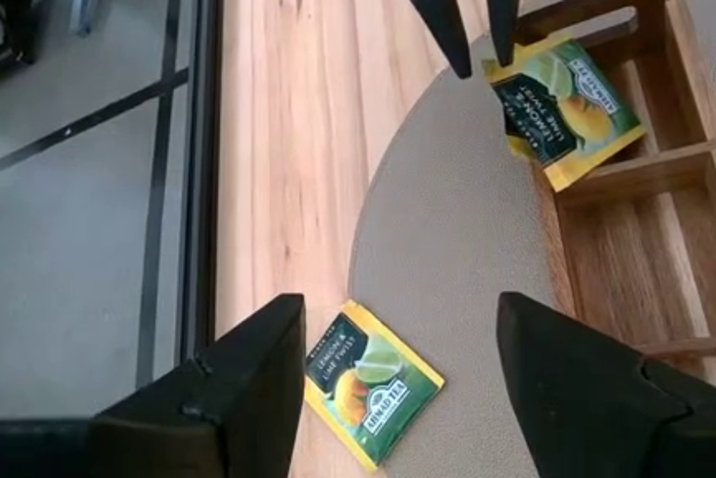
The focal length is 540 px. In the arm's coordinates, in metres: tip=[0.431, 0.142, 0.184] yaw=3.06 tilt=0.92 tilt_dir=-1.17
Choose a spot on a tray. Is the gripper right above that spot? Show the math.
Tray: at (662, 272)
Where the gripper would land: (582, 406)
Gap right in the picture ~ 0.047 m
Gap up in the picture ~ 0.055 m
Picture right, in the arm's axes = (cos(yaw), sin(yaw)) = (cos(3.06), sin(3.06)) = (-0.997, 0.082)
Picture up, in the arm's axes = (-sin(yaw), cos(yaw)) = (-0.082, -0.997)
Move = gap right * picture right + gap up * picture up = 0.047 * (-0.997, 0.082) + 0.055 * (-0.082, -0.997) = (-0.051, -0.051) m
Target = tip + move = (0.431, 0.142) + (-0.051, -0.051) = (0.380, 0.091) m
Distance to move = sqrt((-0.051)**2 + (-0.051)**2) = 0.072 m
Lined up (within 0.02 m)? 0.072 >= 0.02, so no
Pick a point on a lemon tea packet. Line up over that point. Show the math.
Lemon tea packet: at (574, 124)
Where the gripper would land: (582, 406)
Gap right in the picture ~ 0.028 m
Gap up in the picture ~ 0.114 m
Picture right, in the arm's axes = (cos(yaw), sin(yaw)) = (cos(3.06), sin(3.06)) = (-0.997, 0.082)
Picture up, in the arm's axes = (-sin(yaw), cos(yaw)) = (-0.082, -0.997)
Move = gap right * picture right + gap up * picture up = 0.028 * (-0.997, 0.082) + 0.114 * (-0.082, -0.997) = (-0.037, -0.111) m
Target = tip + move = (0.431, 0.142) + (-0.037, -0.111) = (0.394, 0.031) m
Distance to move = sqrt((-0.037)**2 + (-0.111)**2) = 0.117 m
Lined up to begin with (within 0.02 m)? 0.117 >= 0.02, so no
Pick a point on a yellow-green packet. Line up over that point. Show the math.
Yellow-green packet: at (372, 384)
Where the gripper would land: (582, 406)
Gap right in the picture ~ -0.108 m
Gap up in the picture ~ 0.017 m
Picture right, in the arm's axes = (cos(yaw), sin(yaw)) = (cos(3.06), sin(3.06)) = (-0.997, 0.082)
Picture up, in the arm's axes = (-sin(yaw), cos(yaw)) = (-0.082, -0.997)
Move = gap right * picture right + gap up * picture up = -0.108 * (-0.997, 0.082) + 0.017 * (-0.082, -0.997) = (0.106, -0.026) m
Target = tip + move = (0.431, 0.142) + (0.106, -0.026) = (0.537, 0.116) m
Distance to move = sqrt(0.106**2 + (-0.026)**2) = 0.109 m
Lined up to begin with (within 0.02 m)? 0.109 >= 0.02, so no
